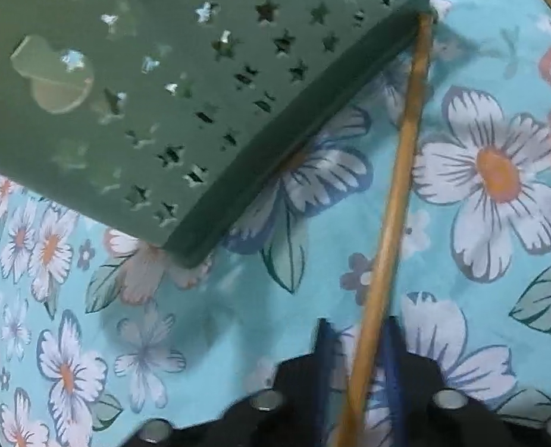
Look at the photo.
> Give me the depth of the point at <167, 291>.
6.1 inches
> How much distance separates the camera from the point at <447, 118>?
5.0 inches
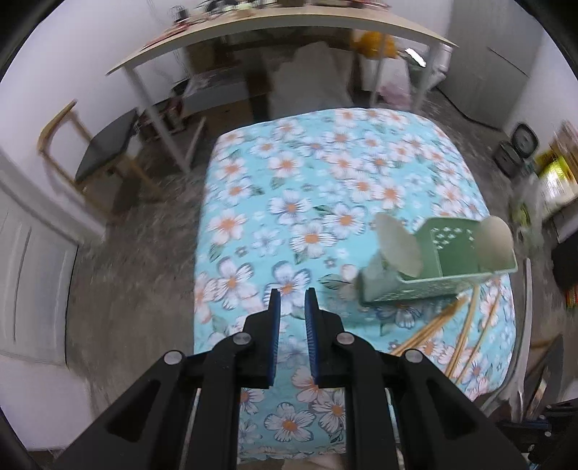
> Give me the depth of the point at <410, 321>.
10.8 inches
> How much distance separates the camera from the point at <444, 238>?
9.2 inches
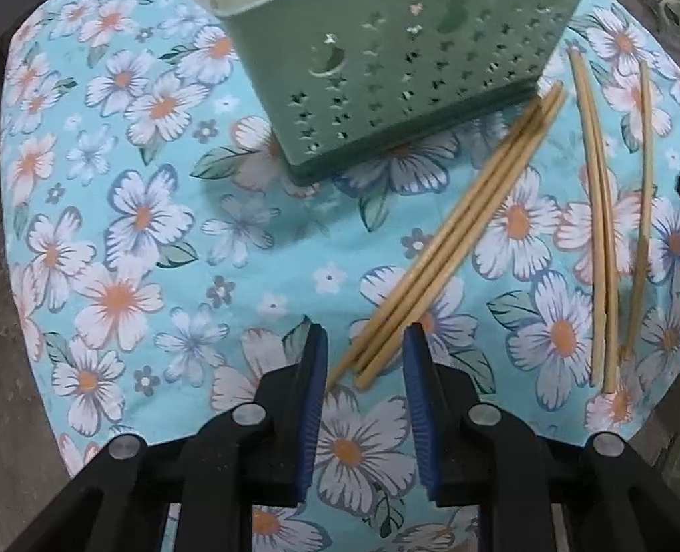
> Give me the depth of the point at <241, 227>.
9.3 inches
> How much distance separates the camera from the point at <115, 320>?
9.1 inches
